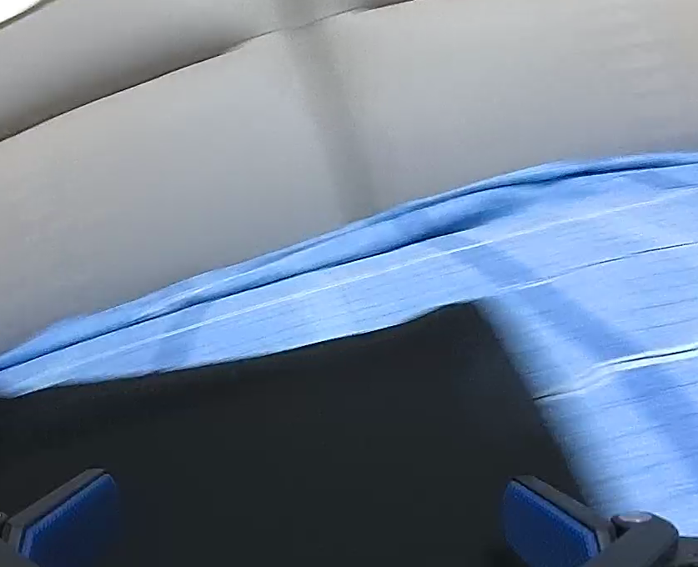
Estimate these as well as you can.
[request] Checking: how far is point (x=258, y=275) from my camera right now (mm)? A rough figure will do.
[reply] 531 mm
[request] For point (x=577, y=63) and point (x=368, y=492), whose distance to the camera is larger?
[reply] point (x=577, y=63)
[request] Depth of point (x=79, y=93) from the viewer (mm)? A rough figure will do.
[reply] 595 mm
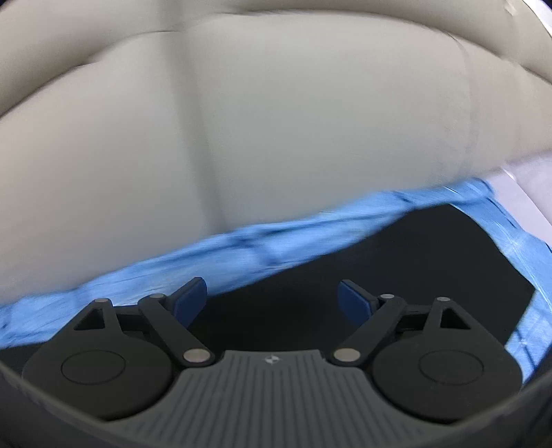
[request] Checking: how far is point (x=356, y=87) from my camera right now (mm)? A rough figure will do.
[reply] 245 mm
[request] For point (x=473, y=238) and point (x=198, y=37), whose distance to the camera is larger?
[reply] point (x=473, y=238)
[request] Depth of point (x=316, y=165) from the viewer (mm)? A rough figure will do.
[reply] 282 mm
